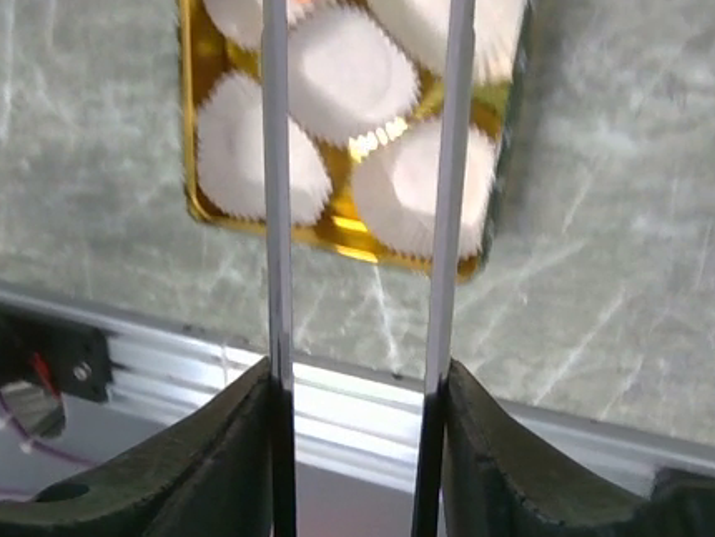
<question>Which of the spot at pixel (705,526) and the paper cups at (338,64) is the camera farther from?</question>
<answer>the paper cups at (338,64)</answer>
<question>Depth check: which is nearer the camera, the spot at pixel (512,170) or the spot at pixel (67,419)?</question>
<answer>the spot at pixel (512,170)</answer>
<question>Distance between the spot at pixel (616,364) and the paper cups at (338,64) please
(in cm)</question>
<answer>~23.3cm</answer>
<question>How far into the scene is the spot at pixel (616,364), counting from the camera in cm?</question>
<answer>~37.9cm</answer>
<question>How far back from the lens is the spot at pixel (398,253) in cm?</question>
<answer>~36.2cm</answer>
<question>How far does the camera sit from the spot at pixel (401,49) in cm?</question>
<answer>~32.2cm</answer>
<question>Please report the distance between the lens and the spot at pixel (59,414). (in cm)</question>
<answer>~57.5cm</answer>
